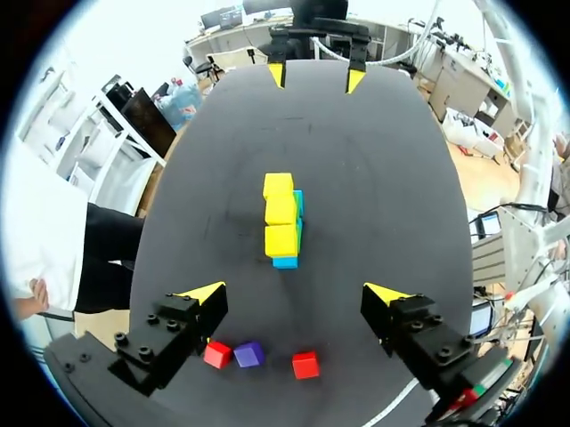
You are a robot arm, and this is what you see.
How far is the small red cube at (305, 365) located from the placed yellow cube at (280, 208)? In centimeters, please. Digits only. 20.5
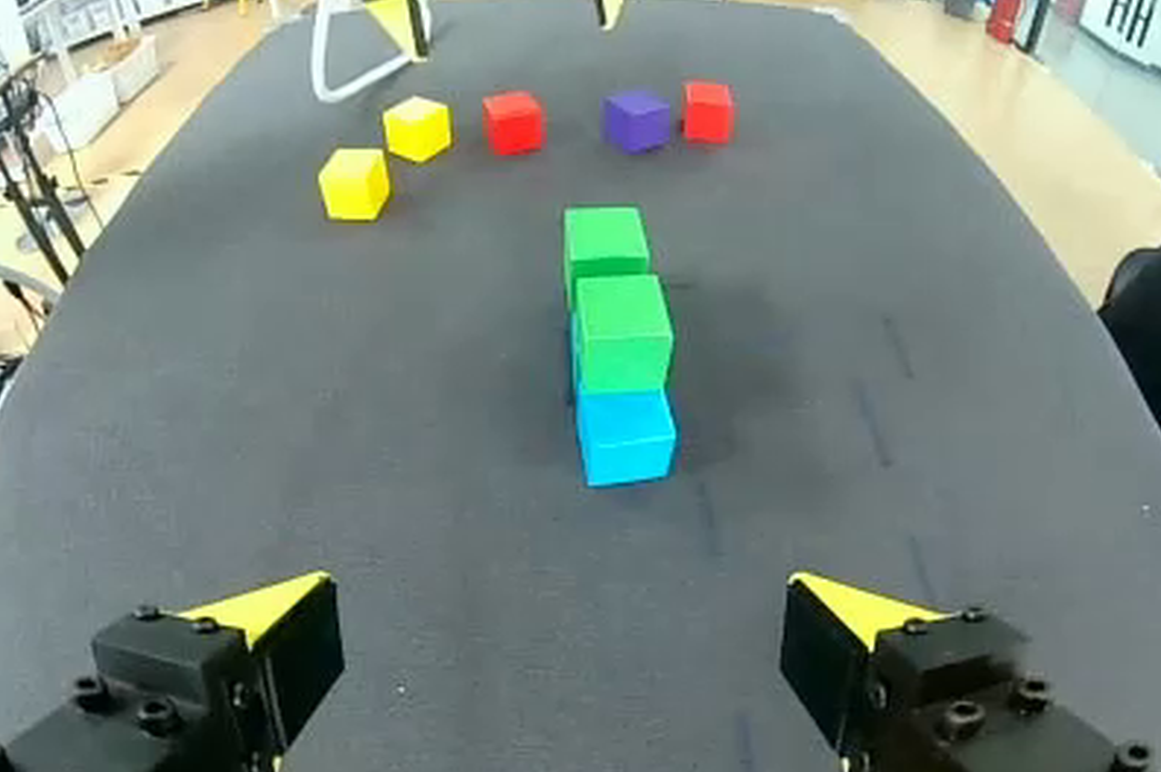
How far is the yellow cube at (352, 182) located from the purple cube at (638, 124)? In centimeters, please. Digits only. 17.7
